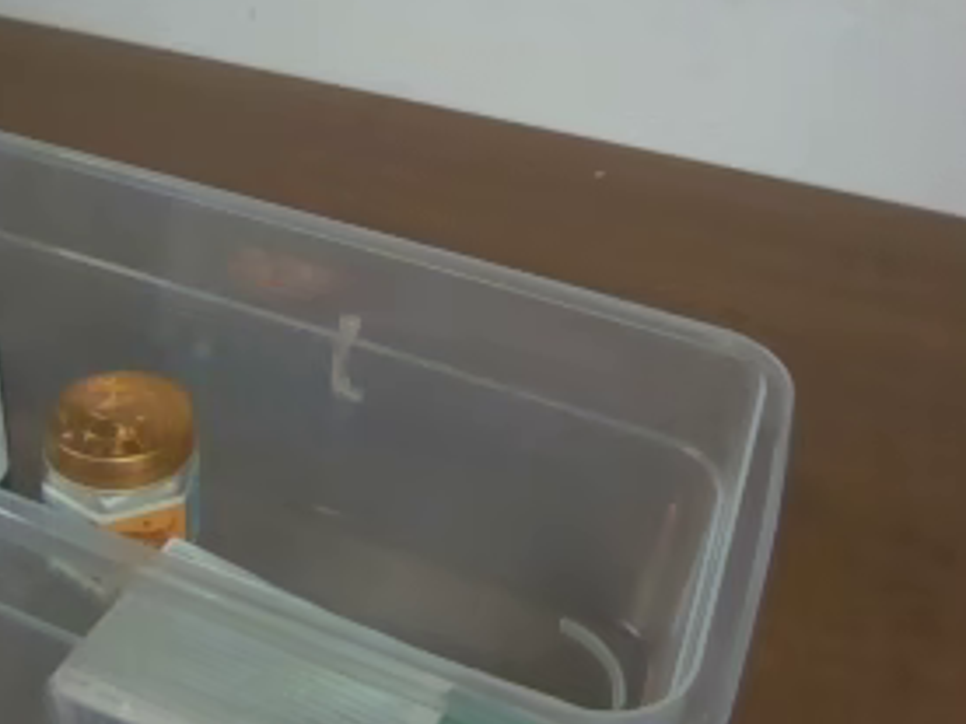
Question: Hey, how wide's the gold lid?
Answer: around 3.8 cm

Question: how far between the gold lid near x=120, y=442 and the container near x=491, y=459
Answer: around 10.0 cm

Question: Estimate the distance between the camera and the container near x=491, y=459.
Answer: around 30.9 cm

